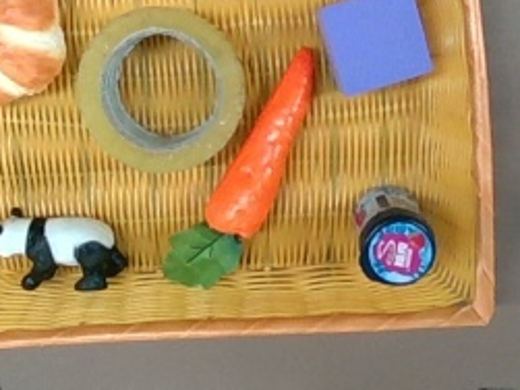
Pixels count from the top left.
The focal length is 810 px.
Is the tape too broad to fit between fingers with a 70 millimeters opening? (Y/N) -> Y
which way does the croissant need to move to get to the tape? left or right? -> right
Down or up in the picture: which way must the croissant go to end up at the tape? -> down
